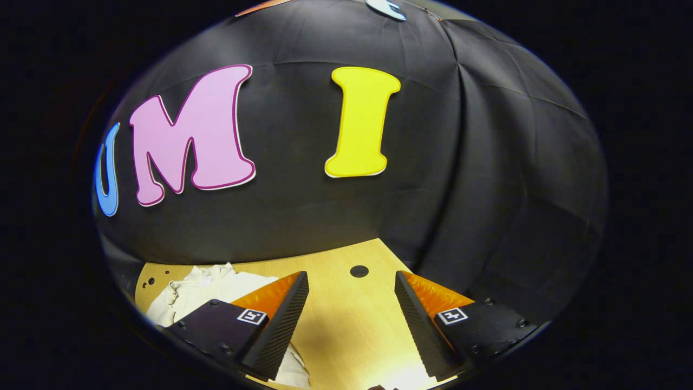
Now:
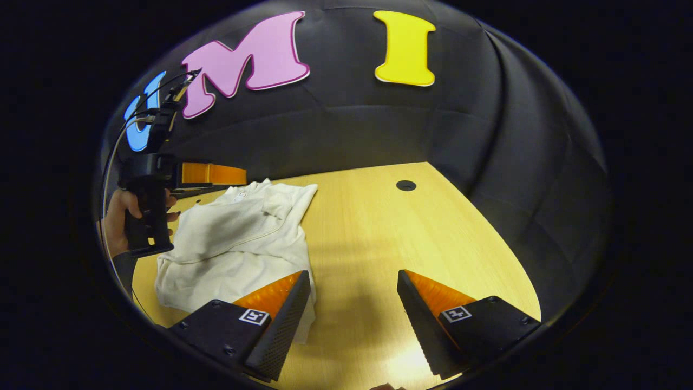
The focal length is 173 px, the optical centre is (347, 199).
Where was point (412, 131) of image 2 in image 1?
[362, 218]
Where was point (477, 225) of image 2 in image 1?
hidden
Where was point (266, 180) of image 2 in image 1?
[228, 264]
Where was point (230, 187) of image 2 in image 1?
[195, 267]
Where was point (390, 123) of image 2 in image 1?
[339, 215]
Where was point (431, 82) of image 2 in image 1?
[383, 168]
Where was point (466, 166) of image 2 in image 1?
[416, 234]
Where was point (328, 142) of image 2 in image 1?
[281, 236]
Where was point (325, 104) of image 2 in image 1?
[273, 204]
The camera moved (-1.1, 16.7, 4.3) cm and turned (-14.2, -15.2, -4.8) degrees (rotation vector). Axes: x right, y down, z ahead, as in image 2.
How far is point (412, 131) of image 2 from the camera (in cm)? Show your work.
Same point in image 1: (362, 218)
Lens distortion: too large to triangulate
Estimated depth ~ 43.2 cm
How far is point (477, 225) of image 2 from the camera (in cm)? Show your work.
Same point in image 1: hidden, so can't triangulate
Estimated depth ~ 27.6 cm
